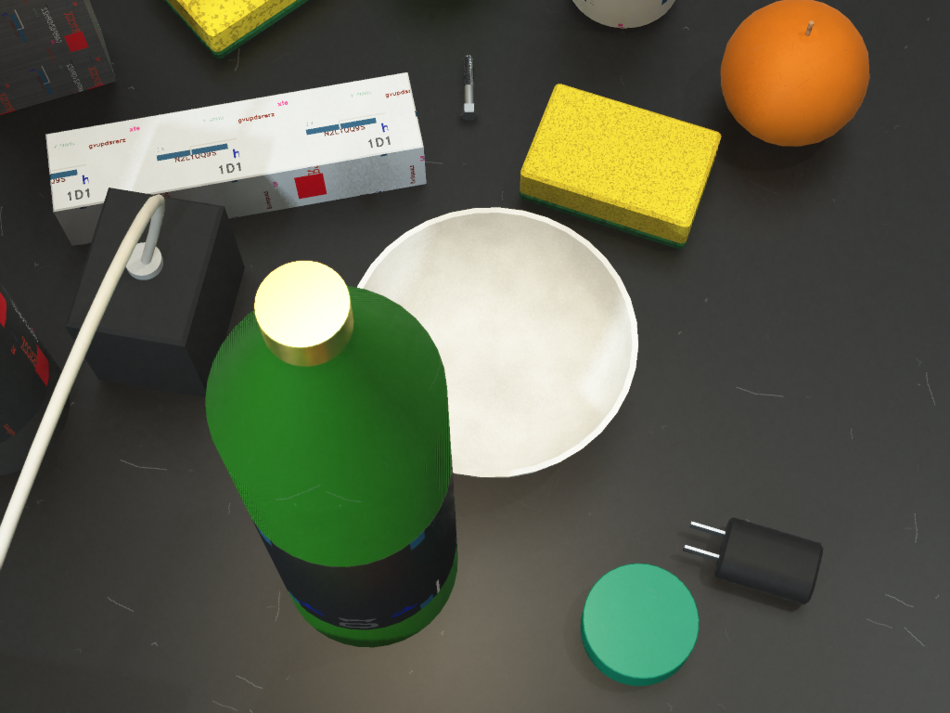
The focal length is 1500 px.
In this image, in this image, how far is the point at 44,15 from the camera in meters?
0.800

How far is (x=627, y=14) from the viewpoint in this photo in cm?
86.6

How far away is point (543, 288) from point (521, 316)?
0.75 inches

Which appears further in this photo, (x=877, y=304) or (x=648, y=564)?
(x=877, y=304)

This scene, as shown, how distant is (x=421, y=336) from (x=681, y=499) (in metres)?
0.271

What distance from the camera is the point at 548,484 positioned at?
77.6cm

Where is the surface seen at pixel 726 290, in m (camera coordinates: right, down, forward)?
(0.137, -0.036, 0.818)

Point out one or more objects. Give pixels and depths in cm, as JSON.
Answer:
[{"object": "sponge", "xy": [619, 165], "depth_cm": 81.5}, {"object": "bolt", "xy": [468, 104], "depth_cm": 85.4}]

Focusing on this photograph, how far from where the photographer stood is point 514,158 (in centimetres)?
85.1

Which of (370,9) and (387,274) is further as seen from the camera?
(370,9)

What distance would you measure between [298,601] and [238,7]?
1.163 ft

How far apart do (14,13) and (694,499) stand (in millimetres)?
437

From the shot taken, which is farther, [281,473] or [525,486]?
[525,486]

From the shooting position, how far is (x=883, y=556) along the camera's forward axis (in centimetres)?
76.0

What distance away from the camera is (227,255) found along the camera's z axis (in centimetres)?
78.2

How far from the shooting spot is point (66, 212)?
2.611ft

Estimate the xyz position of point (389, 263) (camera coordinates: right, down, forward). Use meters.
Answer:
(-0.044, -0.048, 0.778)

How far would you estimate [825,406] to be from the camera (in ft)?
2.598
